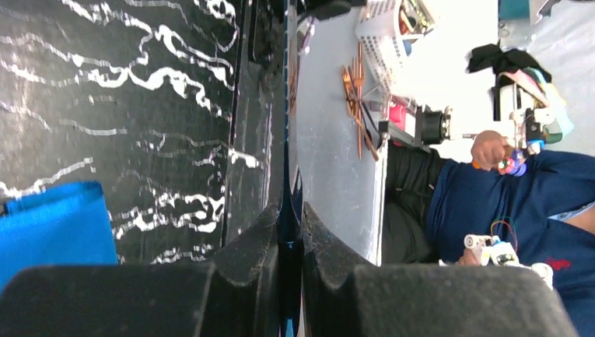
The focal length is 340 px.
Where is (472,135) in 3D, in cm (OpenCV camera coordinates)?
(53.4, -10.0, 102.1)

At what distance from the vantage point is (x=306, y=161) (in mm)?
561

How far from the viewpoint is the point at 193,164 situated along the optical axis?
36.4 centimetres

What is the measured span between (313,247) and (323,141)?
20.68 inches

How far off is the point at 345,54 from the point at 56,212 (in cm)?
57.8

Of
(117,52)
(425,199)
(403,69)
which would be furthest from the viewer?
(425,199)

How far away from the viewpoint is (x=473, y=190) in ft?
3.79

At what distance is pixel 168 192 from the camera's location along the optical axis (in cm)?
34.0

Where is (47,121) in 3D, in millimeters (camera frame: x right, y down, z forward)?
(-188, -35, 248)

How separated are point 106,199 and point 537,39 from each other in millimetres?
2704

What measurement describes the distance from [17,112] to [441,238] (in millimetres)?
1159

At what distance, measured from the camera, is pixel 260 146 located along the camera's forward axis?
0.46 metres

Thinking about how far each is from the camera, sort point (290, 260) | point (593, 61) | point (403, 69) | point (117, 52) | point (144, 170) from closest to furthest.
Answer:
point (290, 260) < point (117, 52) < point (144, 170) < point (403, 69) < point (593, 61)

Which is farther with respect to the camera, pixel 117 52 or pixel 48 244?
pixel 117 52

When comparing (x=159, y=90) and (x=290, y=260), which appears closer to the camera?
(x=290, y=260)

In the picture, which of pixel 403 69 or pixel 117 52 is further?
pixel 403 69

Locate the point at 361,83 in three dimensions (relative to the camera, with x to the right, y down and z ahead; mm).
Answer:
(136, -180, 713)

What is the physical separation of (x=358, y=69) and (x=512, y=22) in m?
2.18

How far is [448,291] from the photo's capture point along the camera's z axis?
32 millimetres

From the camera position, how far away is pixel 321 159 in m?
0.60

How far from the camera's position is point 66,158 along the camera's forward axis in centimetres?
26.0

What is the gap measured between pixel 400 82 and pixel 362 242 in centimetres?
37.8

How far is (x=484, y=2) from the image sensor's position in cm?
207.4
